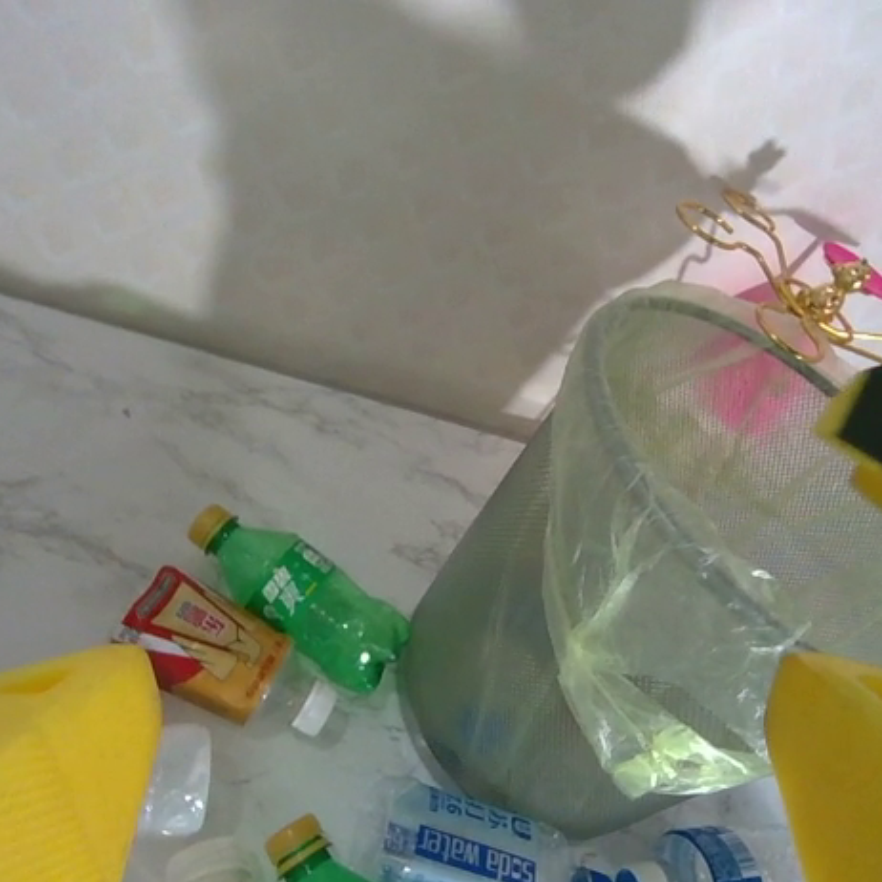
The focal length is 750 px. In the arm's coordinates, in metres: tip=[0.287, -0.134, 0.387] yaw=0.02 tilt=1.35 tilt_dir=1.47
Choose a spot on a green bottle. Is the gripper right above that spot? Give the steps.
Green bottle: pixel (277, 577)
Spot straight below the gripper: below the image
Gap right in the image ≈ 0.030 m
Gap up in the image ≈ 0.236 m
Image right, in the arm's axes = (cos(yaw), sin(yaw)) = (cos(0.02), sin(0.02)) = (1.000, 0.020)
Image up, in the arm's axes = (-sin(yaw), cos(yaw)) = (-0.020, 1.000)
Move = gap right × image right + gap up × image up = 0.030 × (1.000, 0.020) + 0.236 × (-0.020, 1.000) = (0.025, 0.237) m
Goal = tip + move = (0.287, -0.134) + (0.025, 0.237) = (0.312, 0.103) m
Length of the move = √(0.025² + 0.237²) = 0.238 m
Lined up (within 0.02 m)? 0.238 ≥ 0.02, so no
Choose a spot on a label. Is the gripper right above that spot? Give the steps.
Label: pixel (214, 653)
Spot straight below the gripper: below the image
Gap right in the image ≈ 0.004 m
Gap up in the image ≈ 0.175 m
Image right, in the arm's axes = (cos(yaw), sin(yaw)) = (cos(0.02), sin(0.02)) = (1.000, 0.020)
Image up, in the arm's axes = (-sin(yaw), cos(yaw)) = (-0.020, 1.000)
Move = gap right × image right + gap up × image up = 0.004 × (1.000, 0.020) + 0.175 × (-0.020, 1.000) = (0.001, 0.175) m
Goal = tip + move = (0.287, -0.134) + (0.001, 0.175) = (0.288, 0.041) m
Length of the move = √(0.001² + 0.175²) = 0.175 m
Lined up (within 0.02 m)? 0.175 ≥ 0.02, so no
